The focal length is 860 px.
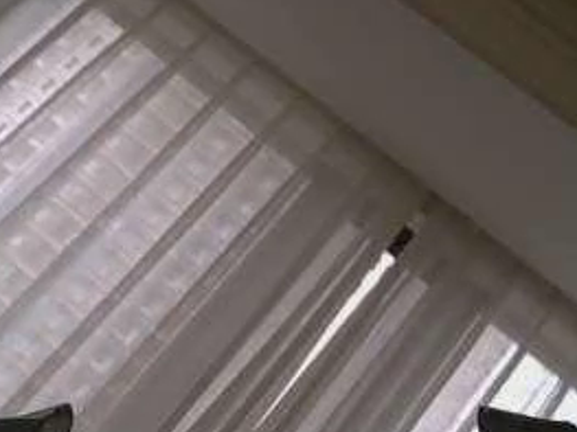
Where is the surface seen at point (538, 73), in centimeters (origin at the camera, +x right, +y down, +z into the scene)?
(58.4, -33.4, 204.7)

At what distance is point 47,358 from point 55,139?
71.7 cm

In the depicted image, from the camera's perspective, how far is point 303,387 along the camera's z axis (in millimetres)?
2644

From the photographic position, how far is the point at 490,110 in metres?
2.19

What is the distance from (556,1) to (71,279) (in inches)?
61.91

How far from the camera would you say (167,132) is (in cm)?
282.7

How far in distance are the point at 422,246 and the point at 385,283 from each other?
0.19 m

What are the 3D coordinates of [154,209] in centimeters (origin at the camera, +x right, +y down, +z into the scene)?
(-42.9, -2.1, 273.2)

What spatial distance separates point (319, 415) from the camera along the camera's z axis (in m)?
2.63

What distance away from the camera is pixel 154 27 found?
116.32 inches

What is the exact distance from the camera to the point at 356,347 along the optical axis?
2725 millimetres

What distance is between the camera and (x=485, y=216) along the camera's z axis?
8.629ft

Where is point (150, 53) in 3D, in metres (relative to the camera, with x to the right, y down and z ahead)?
(-0.473, -0.555, 2.914)

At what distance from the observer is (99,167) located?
2.74 m

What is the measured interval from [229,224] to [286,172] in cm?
27.2

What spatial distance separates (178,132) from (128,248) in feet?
1.43

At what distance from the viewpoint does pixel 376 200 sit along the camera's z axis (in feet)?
9.52

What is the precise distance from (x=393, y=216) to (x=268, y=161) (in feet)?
1.50
